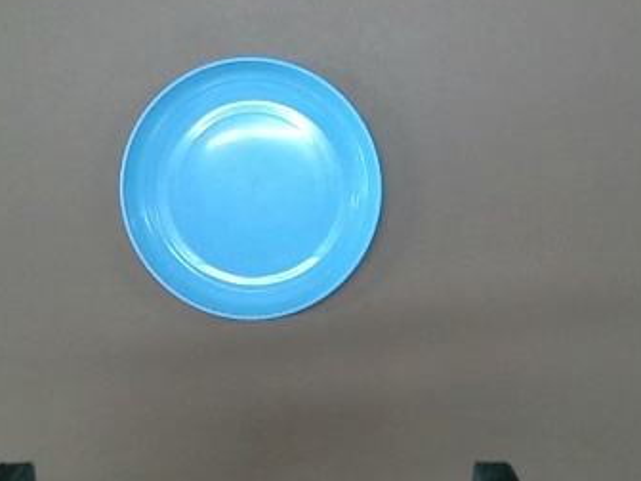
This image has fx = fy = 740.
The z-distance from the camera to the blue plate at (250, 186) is 57.3 centimetres.
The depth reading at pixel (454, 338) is 59.4 centimetres.
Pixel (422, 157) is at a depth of 57.8 centimetres.
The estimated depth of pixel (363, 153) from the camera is 55.7 centimetres.
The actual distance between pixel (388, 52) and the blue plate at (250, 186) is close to 14.9 centimetres.
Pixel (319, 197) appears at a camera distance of 57.3 centimetres.
